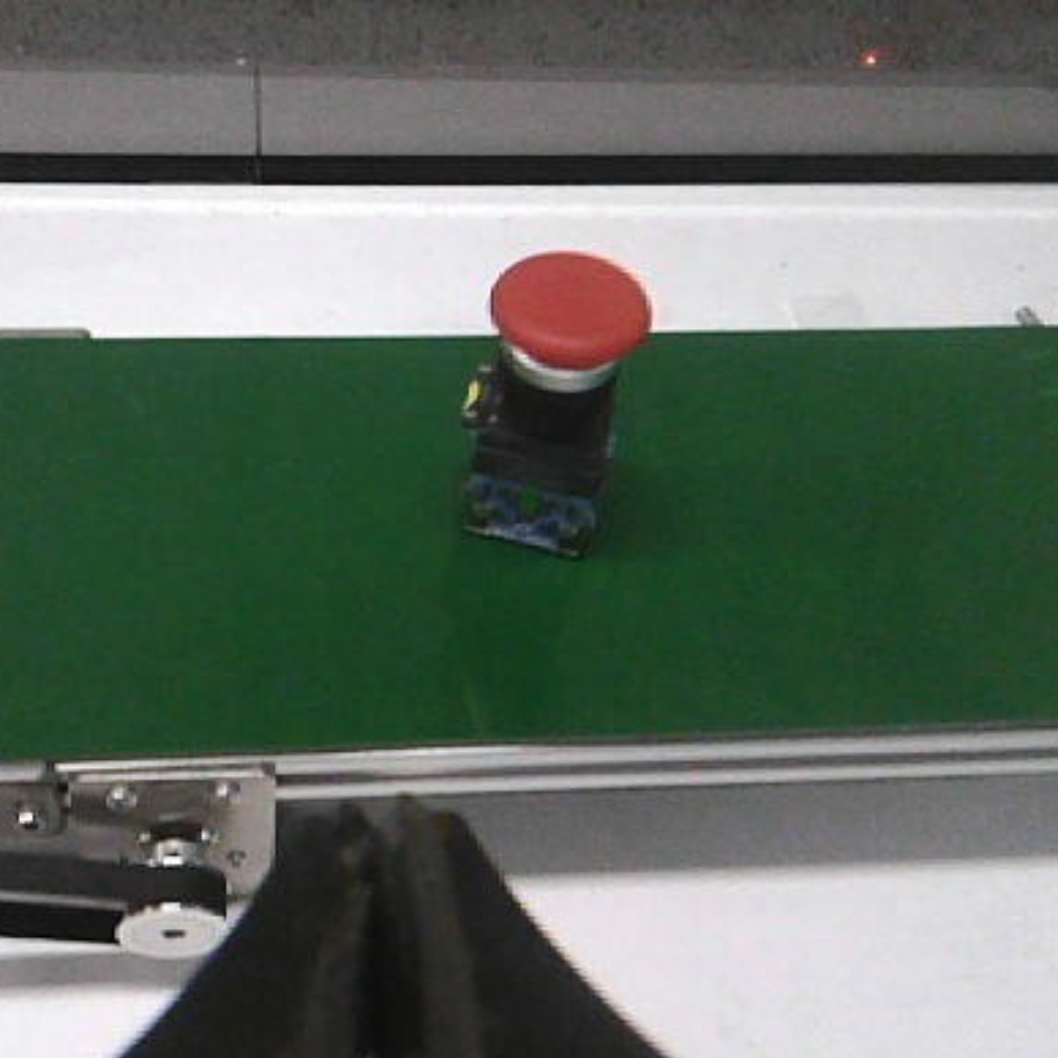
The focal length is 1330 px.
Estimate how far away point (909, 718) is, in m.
0.334
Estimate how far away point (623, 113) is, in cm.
57.1
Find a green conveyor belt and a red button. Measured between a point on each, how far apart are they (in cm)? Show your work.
Green conveyor belt: at (61, 546), depth ~ 35.6 cm
Red button: at (571, 312), depth ~ 31.1 cm
Difference in the image plane ~ 14.0 cm
Depth difference = 35.6 - 31.1 = 4.5 cm
Distance = sqrt(difference in the image plane**2 + depth difference**2) = sqrt(14.0**2 + 4.5**2) = 14.7 cm
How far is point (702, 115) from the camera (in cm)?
57.4
